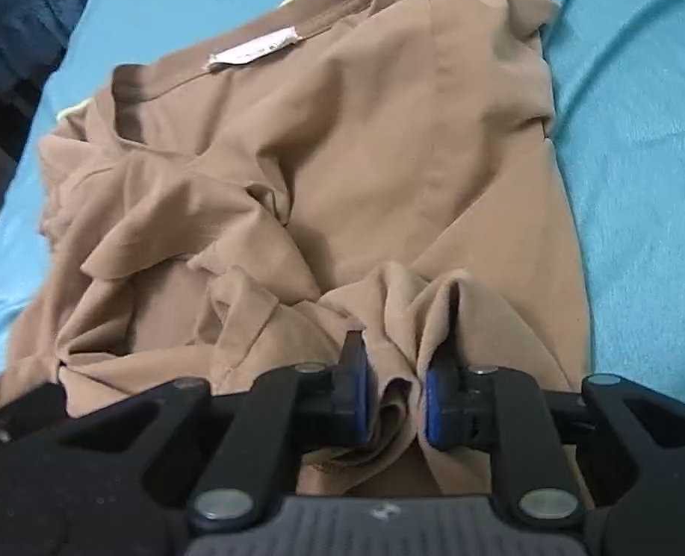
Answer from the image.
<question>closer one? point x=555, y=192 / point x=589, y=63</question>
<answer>point x=555, y=192</answer>
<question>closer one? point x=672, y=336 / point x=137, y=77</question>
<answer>point x=672, y=336</answer>
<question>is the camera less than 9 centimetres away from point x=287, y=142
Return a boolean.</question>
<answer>false</answer>
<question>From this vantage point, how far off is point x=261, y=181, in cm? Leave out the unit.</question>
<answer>21.7</answer>
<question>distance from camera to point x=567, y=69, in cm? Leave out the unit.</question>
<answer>23.0</answer>
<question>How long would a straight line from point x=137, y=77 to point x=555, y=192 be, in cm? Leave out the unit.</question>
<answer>27.1</answer>
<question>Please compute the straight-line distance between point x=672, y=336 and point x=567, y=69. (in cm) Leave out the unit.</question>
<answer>13.5</answer>
